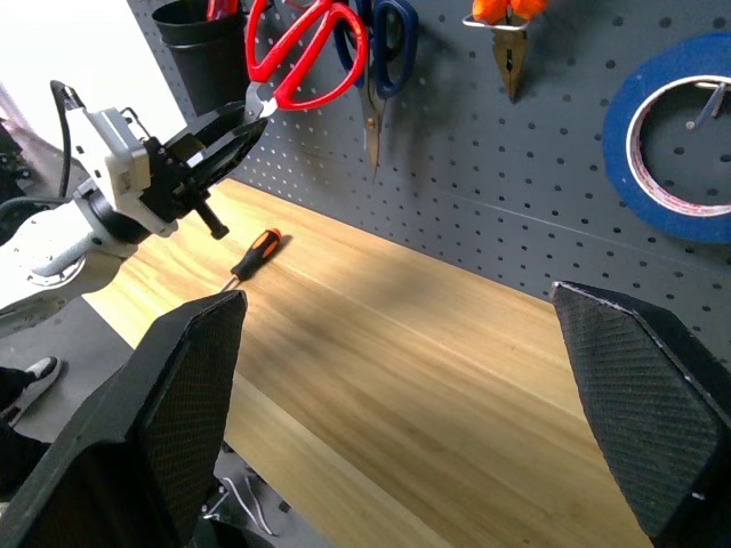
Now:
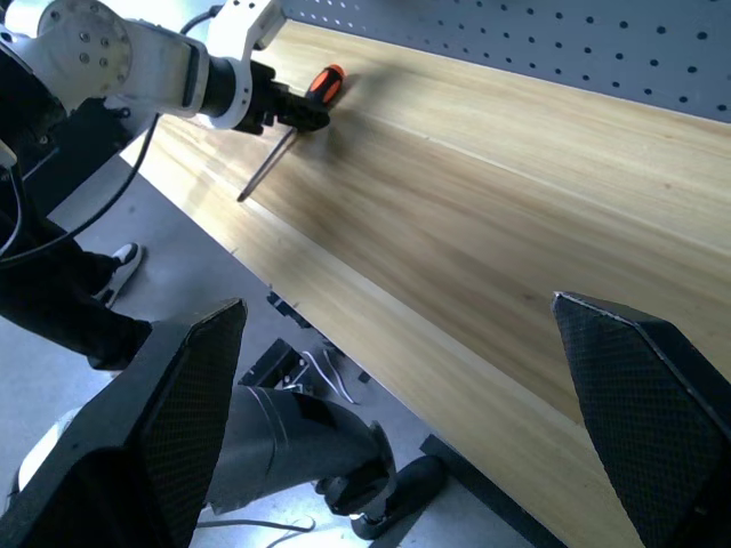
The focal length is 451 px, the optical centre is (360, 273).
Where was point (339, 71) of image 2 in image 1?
[278, 233]
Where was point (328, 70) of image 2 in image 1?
[269, 232]
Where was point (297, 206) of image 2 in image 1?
hidden
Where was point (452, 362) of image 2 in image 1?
[349, 486]
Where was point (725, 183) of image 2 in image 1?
[547, 347]
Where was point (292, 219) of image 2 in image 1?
hidden
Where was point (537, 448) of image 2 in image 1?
out of view
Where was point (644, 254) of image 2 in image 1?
[493, 399]
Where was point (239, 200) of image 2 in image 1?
hidden
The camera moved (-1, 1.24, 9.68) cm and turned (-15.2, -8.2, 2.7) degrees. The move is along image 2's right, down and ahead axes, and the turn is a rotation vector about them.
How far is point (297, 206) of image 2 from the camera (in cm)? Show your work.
In image 1: hidden, so can't triangulate
Depth by eye ≈ 44.0 cm
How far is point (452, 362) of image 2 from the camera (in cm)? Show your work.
In image 1: (349, 486)
Lens distortion: small
With the camera's turn undone = (349, 486) rotated by (15.2, 8.2, -2.7) degrees = (419, 353)
Disparity in x = 419 − 452 = -33 px
Pixels from centre = 419 − 360 = 59 px
Depth = (focal length × move right − pixels from centre × move ahead) / disparity = (451 × (-1) − 59 × 9.68) / (-33) = (-451 − 571.12) / (-33) = -1022.12 / (-33) = 31.0 cm
